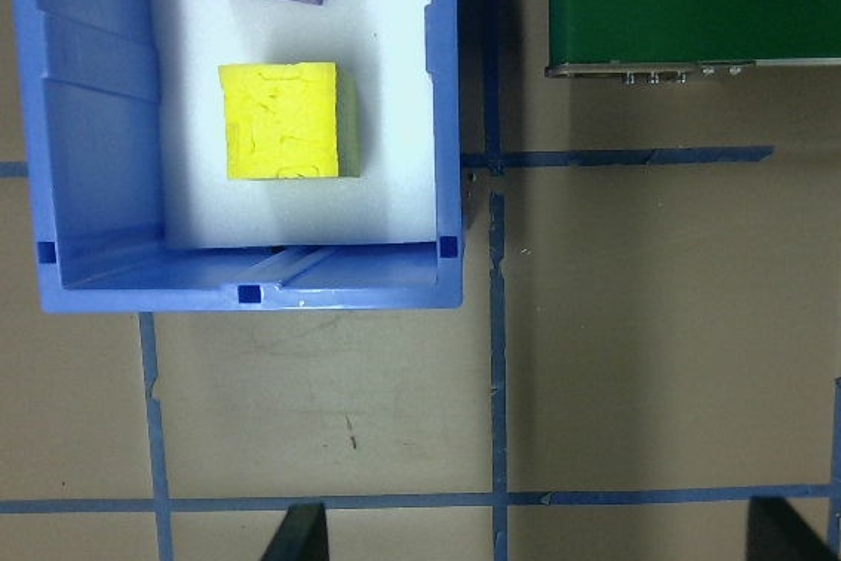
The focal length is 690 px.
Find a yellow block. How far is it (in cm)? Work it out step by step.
Position in the image: (278, 106)
Edge pixels: (278, 65), (282, 176)
Size in pixels = √((282 − 278)² + (176 − 65)²) = 111 px
Actual size ≈ 5.7 cm
Depth = focal length × actual size / size in pixels = 690 × 5.7 / 111 = 35.4 cm
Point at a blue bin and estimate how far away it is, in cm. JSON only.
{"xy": [91, 82], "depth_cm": 34.8}
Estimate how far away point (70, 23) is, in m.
0.331
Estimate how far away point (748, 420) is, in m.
0.477
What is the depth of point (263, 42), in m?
0.412
